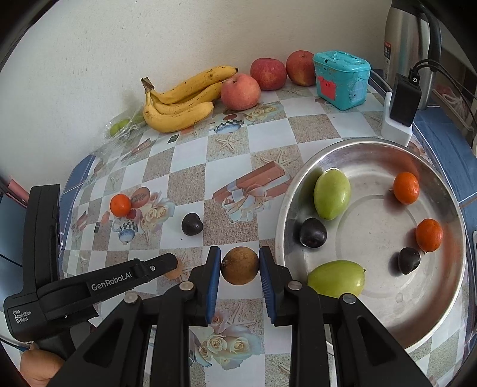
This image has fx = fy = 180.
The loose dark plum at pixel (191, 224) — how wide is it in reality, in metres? 0.026 metres
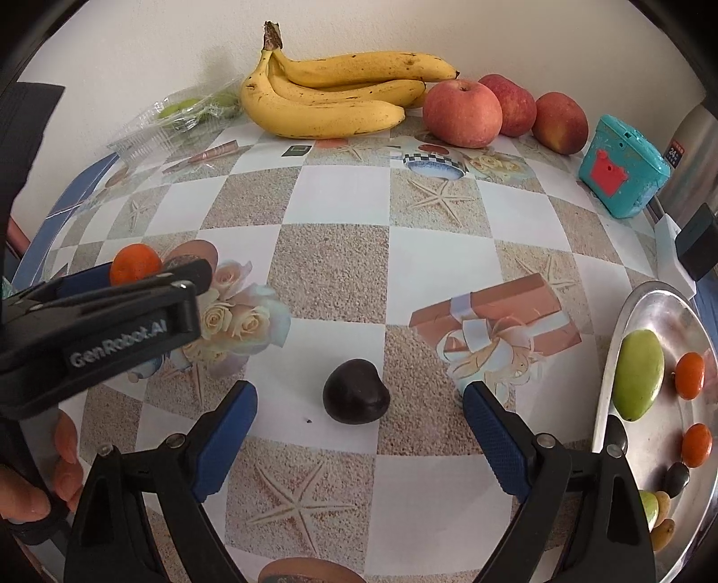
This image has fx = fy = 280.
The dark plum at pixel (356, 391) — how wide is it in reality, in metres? 0.025 metres
